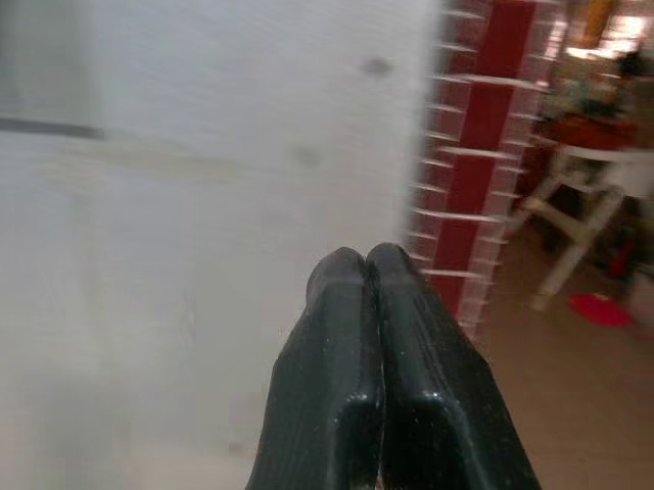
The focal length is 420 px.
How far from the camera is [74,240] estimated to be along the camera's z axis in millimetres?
396

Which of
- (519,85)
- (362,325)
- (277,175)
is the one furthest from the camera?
(277,175)

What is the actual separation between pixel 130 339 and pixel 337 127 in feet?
1.026

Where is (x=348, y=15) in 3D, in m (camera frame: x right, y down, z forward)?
(0.019, -0.172, 0.312)

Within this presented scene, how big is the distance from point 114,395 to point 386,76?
0.452 meters

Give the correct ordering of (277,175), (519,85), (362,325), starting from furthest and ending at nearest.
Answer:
(277,175) → (519,85) → (362,325)

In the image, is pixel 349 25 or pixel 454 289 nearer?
pixel 349 25

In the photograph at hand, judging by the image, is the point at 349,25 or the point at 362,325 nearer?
the point at 362,325

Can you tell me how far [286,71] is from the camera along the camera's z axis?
0.329 metres

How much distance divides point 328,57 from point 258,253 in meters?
0.185

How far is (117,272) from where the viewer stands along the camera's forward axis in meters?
0.410

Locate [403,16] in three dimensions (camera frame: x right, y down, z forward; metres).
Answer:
(0.060, -0.171, 0.311)

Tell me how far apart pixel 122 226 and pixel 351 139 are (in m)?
0.226

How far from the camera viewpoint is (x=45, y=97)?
336mm

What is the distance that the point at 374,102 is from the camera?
0.337 m

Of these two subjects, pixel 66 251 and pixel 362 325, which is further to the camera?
pixel 66 251

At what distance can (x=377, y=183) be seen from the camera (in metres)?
0.365

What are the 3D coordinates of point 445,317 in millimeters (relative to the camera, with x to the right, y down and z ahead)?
(21, 13, 70)

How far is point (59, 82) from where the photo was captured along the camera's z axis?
0.330 m

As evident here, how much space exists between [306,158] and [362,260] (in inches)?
11.08

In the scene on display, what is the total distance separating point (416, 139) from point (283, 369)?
315 millimetres

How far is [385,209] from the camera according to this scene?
0.374 m

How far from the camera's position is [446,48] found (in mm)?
302
